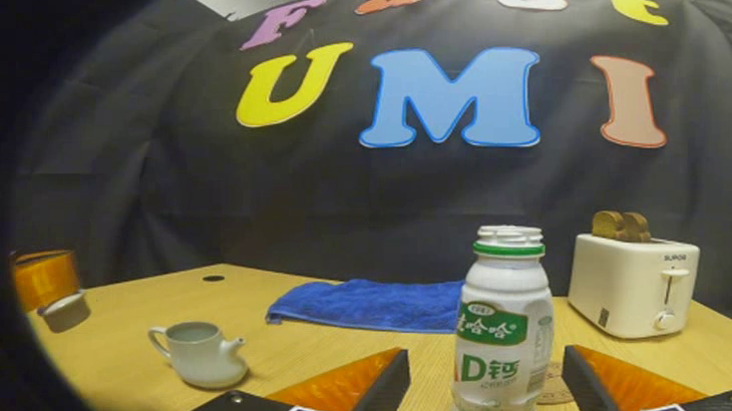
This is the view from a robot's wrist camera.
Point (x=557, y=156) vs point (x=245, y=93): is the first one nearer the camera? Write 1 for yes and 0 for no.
1

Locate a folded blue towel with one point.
(x=371, y=304)

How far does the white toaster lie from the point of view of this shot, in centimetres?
25.1

